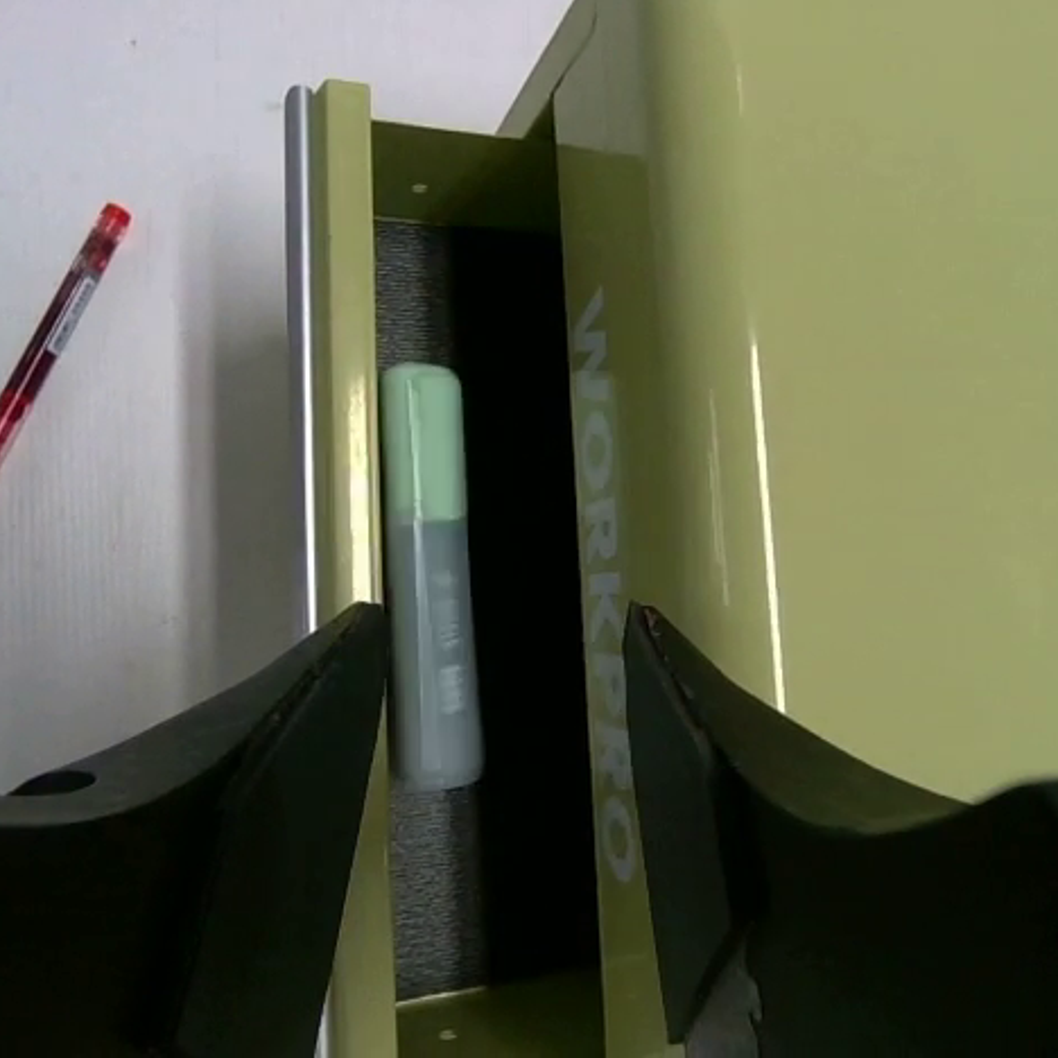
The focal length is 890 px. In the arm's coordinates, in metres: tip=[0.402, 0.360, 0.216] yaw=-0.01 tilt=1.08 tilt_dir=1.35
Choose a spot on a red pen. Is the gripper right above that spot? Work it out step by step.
Red pen: pixel (16, 389)
Spot straight below the gripper: (331, 644)
Offset right in the image: about -0.110 m
Offset up in the image: about 0.084 m
Image right, in the arm's axes = (cos(yaw), sin(yaw)) = (cos(-0.01), sin(-0.01)) = (1.000, -0.010)
Image up, in the arm's axes = (-sin(yaw), cos(yaw)) = (0.010, 1.000)
Move = offset right * image right + offset up * image up = -0.110 * (1.000, -0.010) + 0.084 * (0.010, 1.000) = (-0.109, 0.085) m
New position = tip + move = (0.402, 0.360) + (-0.109, 0.085) = (0.293, 0.445) m
Length of the move = sqrt((-0.109)^2 + 0.085^2) = 0.138 m
Lined up (within 0.02 m)? 0.138 >= 0.02, so no
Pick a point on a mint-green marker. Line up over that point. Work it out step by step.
Mint-green marker: pixel (430, 609)
Spot straight below the gripper: (331, 644)
Offset right in the image: about 0.009 m
Offset up in the image: about 0.008 m
Image right, in the arm's axes = (cos(yaw), sin(yaw)) = (cos(-0.01), sin(-0.01)) = (1.000, -0.010)
Image up, in the arm's axes = (-sin(yaw), cos(yaw)) = (0.010, 1.000)
Move = offset right * image right + offset up * image up = 0.009 * (1.000, -0.010) + 0.008 * (0.010, 1.000) = (0.009, 0.008) m
New position = tip + move = (0.402, 0.360) + (0.009, 0.008) = (0.411, 0.368) m
Length of the move = sqrt(0.009^2 + 0.008^2) = 0.012 m
Lined up already (within 0.02 m)? 0.012 < 0.02, so yes
